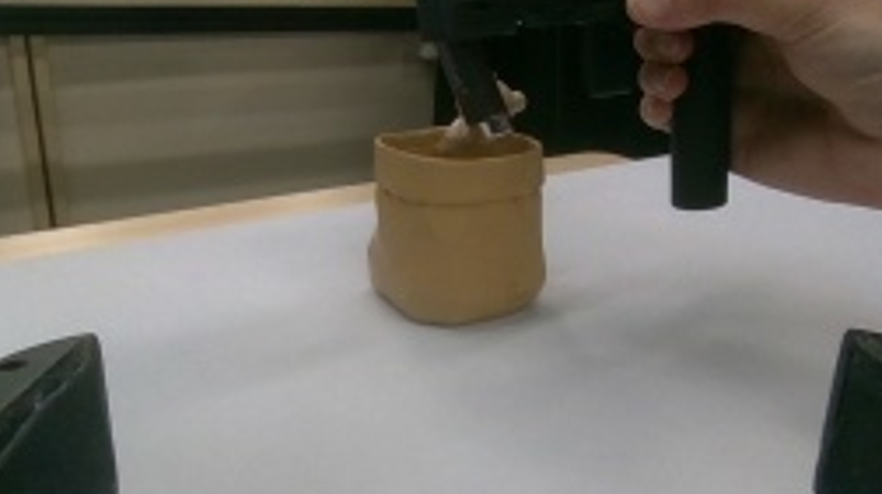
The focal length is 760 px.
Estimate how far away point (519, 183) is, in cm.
32.8
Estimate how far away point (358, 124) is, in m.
1.783
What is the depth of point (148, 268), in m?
0.392
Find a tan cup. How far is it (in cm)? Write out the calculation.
Location: (456, 271)
Opposite edges: (379, 227), (540, 227)
Apparent size = 540 - 379 = 161 px
Physical size: about 7.3 cm
Distance from the camera = focal length * physical size / apparent size = 760 * 7.3 / 161 = 34.5 cm
